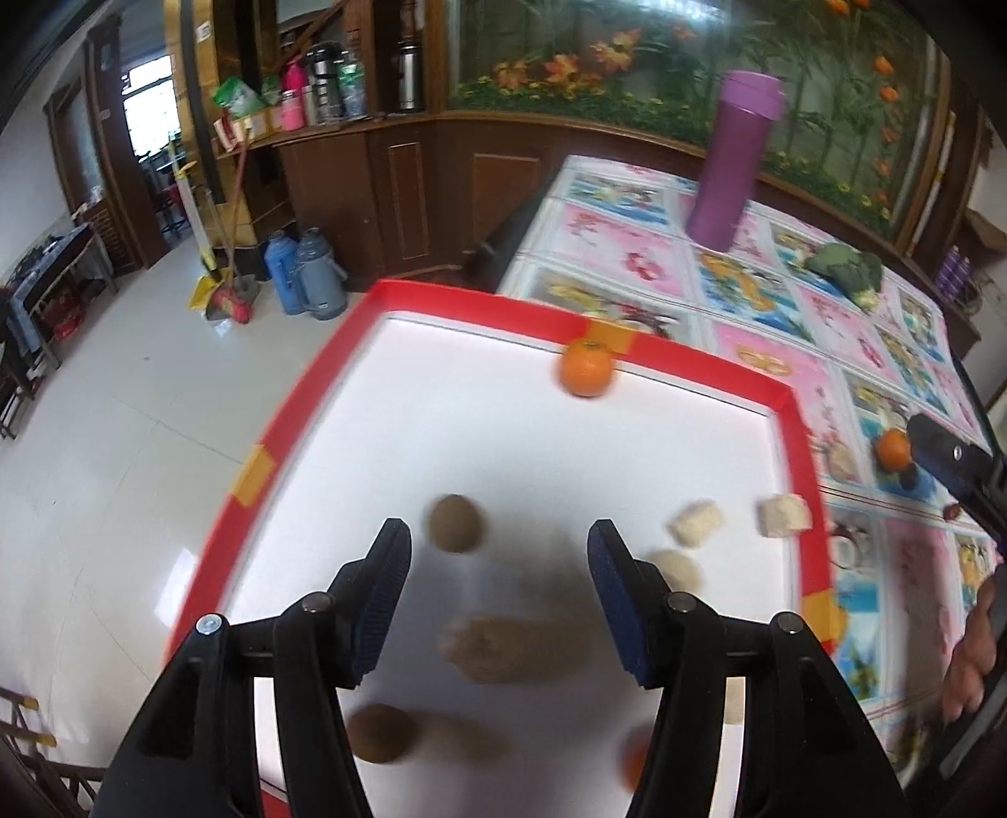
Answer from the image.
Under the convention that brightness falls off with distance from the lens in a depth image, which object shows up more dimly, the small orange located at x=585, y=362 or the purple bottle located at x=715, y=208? the purple bottle
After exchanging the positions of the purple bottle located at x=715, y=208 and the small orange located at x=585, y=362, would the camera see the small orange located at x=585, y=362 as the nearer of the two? no
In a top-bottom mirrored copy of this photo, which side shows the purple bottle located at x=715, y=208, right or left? right
